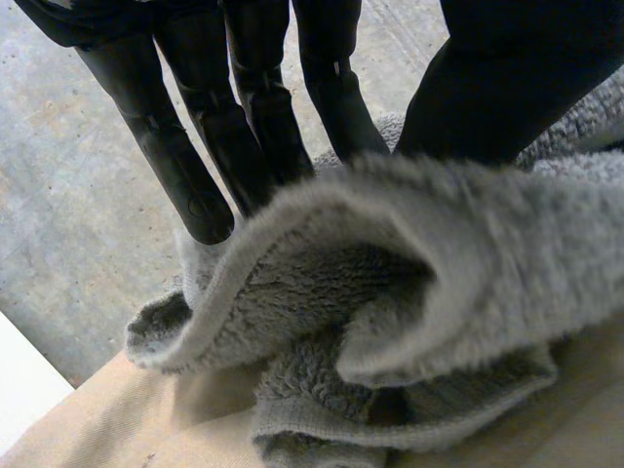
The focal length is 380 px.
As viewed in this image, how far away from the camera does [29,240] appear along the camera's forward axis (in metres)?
0.418

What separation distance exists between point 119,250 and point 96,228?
0.115 feet

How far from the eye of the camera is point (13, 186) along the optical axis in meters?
0.416

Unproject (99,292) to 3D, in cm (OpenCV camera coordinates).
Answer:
(-24.0, 6.2, 42.8)

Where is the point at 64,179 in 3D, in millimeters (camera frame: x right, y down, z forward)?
(-277, -64, 424)

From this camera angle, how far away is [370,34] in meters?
0.481

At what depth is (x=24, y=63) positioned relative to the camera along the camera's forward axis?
1.377 feet

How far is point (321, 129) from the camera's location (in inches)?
18.42

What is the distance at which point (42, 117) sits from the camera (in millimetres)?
422

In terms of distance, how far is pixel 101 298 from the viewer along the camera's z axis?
0.428 m

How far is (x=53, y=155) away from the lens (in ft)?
1.387

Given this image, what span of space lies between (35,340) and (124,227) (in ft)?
0.510

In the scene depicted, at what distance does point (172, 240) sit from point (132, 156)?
0.106m

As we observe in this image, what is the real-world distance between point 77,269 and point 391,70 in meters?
0.444

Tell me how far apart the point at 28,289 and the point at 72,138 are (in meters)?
0.173

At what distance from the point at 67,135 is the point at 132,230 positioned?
128mm

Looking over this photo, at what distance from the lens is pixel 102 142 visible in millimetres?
431

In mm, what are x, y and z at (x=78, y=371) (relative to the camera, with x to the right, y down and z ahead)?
(-262, 150, 423)
